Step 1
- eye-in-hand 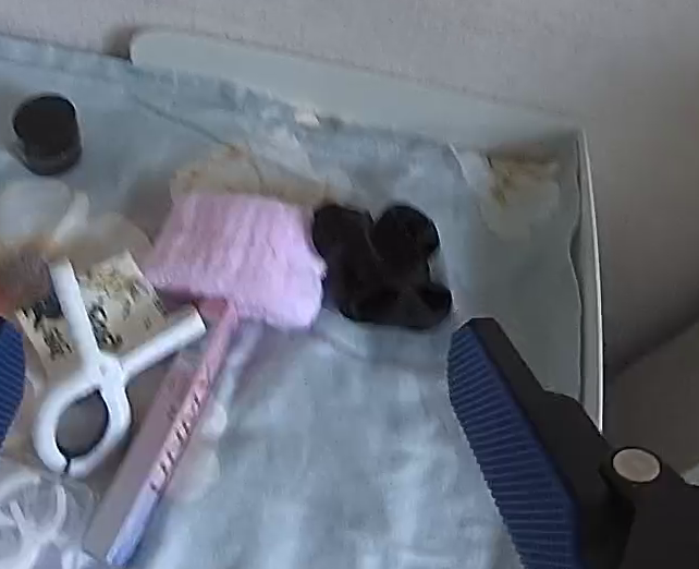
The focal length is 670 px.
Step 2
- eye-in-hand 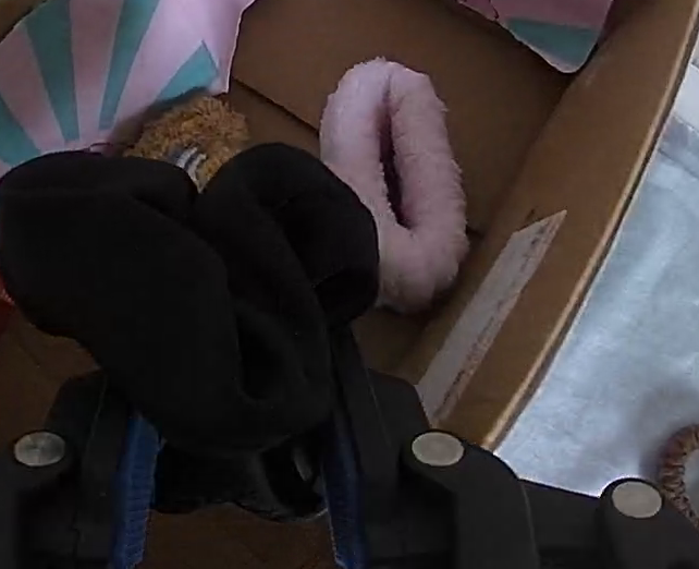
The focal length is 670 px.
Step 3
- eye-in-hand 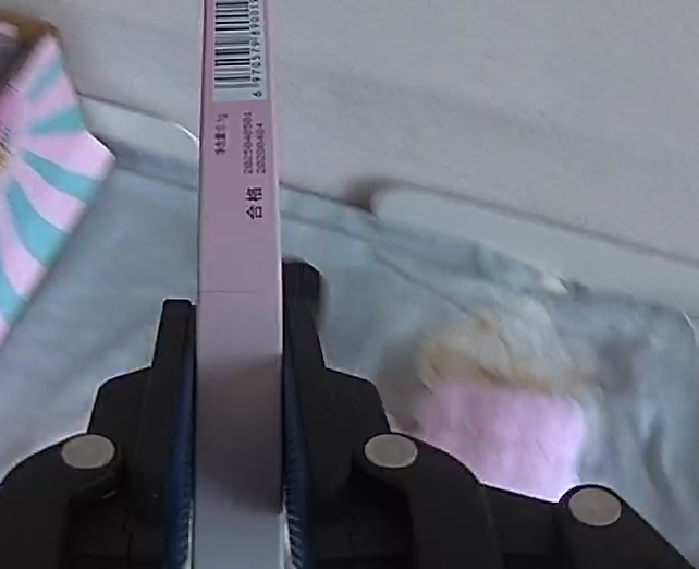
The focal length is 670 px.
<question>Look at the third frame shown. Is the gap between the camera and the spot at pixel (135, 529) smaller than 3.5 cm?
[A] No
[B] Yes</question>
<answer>A</answer>
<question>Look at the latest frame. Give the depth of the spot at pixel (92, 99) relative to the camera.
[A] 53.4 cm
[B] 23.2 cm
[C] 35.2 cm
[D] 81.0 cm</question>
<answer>C</answer>
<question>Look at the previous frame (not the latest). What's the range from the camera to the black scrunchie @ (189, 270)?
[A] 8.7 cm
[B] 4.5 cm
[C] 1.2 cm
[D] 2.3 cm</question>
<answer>A</answer>
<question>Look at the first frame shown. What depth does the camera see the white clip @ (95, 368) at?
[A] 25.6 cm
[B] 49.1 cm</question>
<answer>A</answer>
